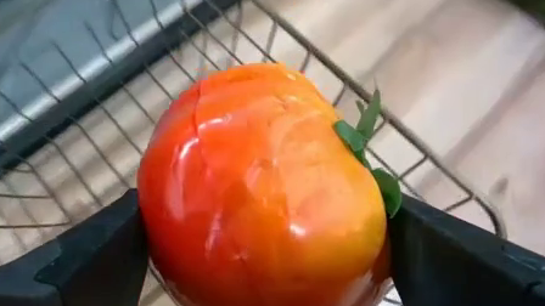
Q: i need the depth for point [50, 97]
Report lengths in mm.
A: It's about 318 mm away.
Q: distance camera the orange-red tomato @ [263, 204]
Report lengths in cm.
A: It's roughly 8.0 cm from the lens.
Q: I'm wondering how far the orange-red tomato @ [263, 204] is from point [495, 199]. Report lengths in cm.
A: They're about 31.7 cm apart.
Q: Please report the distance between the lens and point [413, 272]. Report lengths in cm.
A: The camera is 9.2 cm from point [413, 272].
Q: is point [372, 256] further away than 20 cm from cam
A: no
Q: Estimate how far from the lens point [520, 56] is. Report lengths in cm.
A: 38.5 cm.
